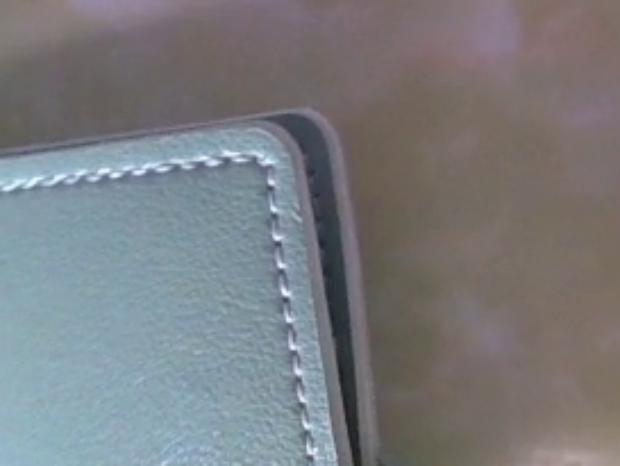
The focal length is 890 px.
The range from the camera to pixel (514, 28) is 11.0 centimetres.
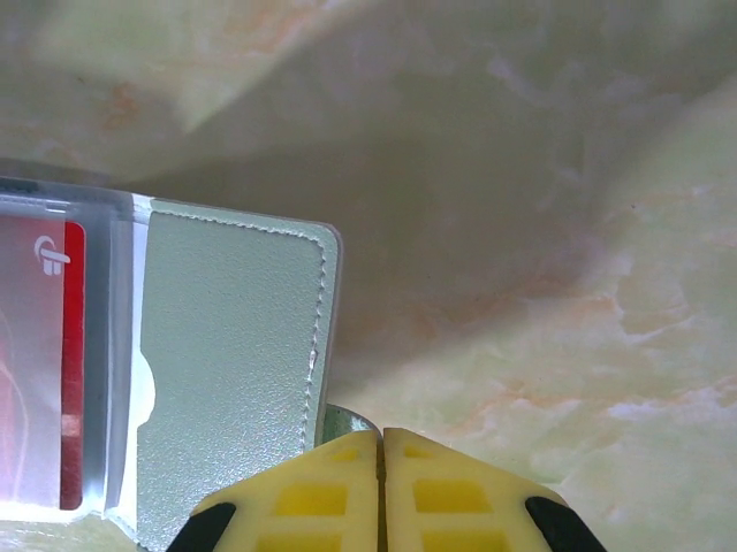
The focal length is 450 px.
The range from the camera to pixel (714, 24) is 12.2 centimetres.
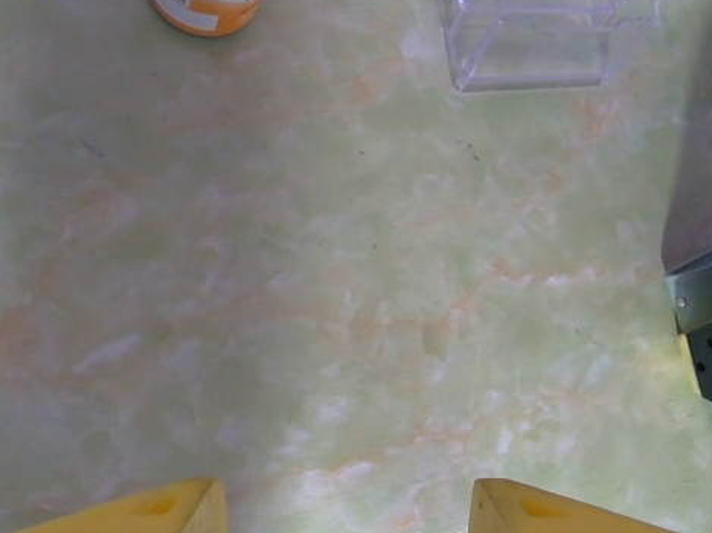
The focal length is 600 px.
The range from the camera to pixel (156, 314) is 25.8 centimetres.
